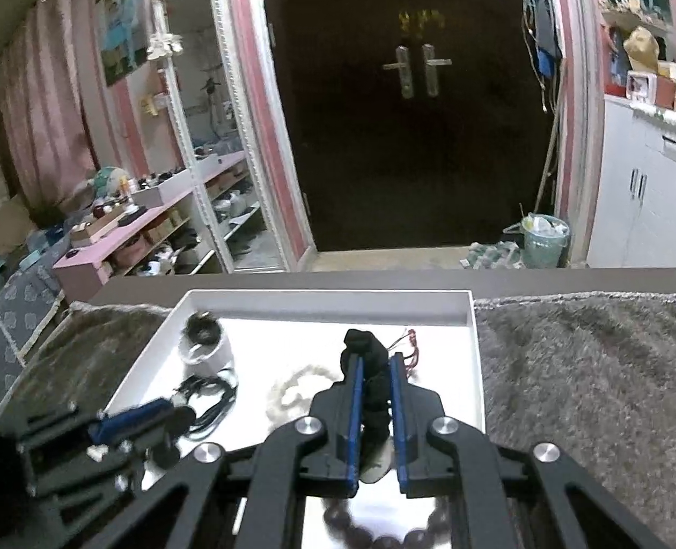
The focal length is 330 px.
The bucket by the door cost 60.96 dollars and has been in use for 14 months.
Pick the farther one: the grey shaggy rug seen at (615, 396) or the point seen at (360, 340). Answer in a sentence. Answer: In terms of distance to the camera, between the grey shaggy rug seen at (615, 396) and the point seen at (360, 340) the larger belongs to the grey shaggy rug.
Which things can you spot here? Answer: There's a gripper, a white tray with a coiled black cable and beads, a grey fluffy rug, a dark door, a mirror, a bucket and white cabinets.
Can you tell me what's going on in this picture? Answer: A black gripper with blue-lined fingers is holding a dark, soft-looking item over a white tray of small objects, in a room with a mirror and a dark double door.
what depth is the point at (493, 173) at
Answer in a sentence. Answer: The camera sees the point at (493, 173) at a depth of 152 cm.
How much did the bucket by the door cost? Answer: 60.96 dollars
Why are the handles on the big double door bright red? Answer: They aren't red; they're silver-coloured.
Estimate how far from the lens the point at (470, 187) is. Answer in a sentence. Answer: The point at (470, 187) appears at a camera distance of 160 cm.
